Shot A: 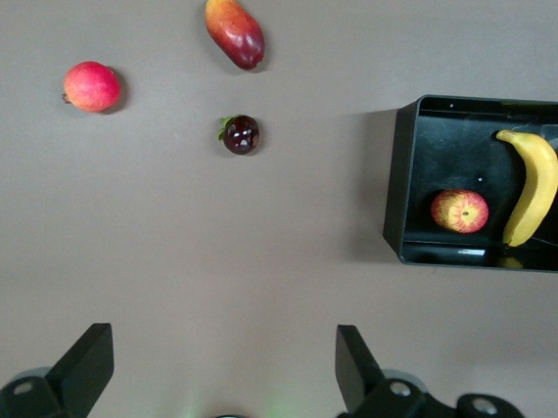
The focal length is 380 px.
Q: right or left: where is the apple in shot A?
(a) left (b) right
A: (b) right
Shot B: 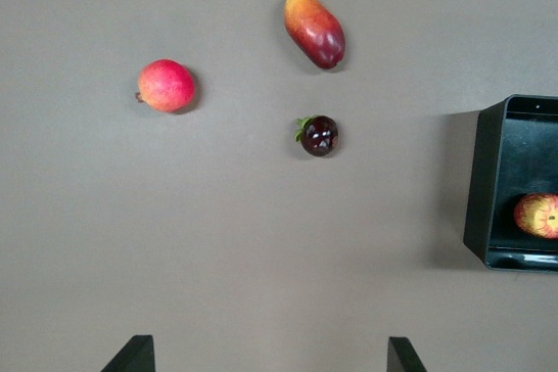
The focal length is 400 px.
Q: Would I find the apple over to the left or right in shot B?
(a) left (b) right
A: (b) right
